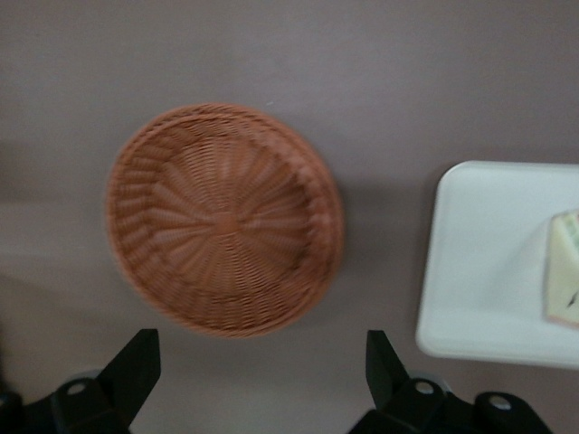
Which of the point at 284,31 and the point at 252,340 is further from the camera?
the point at 252,340

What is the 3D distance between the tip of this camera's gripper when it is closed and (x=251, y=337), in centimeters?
37.9

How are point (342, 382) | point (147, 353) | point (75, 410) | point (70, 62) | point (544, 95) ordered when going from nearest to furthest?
1. point (75, 410)
2. point (147, 353)
3. point (544, 95)
4. point (70, 62)
5. point (342, 382)

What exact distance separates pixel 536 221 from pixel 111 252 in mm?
573

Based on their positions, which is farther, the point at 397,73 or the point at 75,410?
the point at 397,73

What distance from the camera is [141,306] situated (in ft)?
1.724

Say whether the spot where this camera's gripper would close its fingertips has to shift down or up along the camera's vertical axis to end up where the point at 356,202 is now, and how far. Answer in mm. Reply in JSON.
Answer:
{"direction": "up", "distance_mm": 76}

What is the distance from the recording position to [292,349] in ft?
1.698

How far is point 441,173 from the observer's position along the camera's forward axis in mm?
431

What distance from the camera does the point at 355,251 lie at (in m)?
0.468

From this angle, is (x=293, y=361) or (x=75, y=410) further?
(x=293, y=361)

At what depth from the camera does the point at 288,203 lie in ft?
1.456

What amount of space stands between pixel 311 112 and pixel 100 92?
27.2 cm

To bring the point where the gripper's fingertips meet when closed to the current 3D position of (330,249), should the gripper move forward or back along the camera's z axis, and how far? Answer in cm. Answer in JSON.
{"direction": "forward", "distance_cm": 25.3}

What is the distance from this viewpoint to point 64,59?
0.442m

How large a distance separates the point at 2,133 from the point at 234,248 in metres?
0.355

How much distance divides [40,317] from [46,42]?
40.3cm

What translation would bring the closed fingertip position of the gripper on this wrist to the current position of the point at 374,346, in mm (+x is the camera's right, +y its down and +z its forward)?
(43, -5, -32)

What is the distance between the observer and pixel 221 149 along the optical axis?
0.436 m

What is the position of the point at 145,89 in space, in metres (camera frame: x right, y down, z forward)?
(-0.186, -0.168, 0.441)

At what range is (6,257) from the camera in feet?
1.728

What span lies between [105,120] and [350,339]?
0.449m

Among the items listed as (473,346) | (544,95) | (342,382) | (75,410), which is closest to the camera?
(75,410)

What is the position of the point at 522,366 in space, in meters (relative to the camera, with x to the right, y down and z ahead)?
(0.322, 0.203, 0.487)

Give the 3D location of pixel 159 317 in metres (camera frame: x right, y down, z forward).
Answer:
(-0.200, 0.145, 0.527)

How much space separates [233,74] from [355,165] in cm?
18.6

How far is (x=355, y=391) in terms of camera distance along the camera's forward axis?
52.5 cm
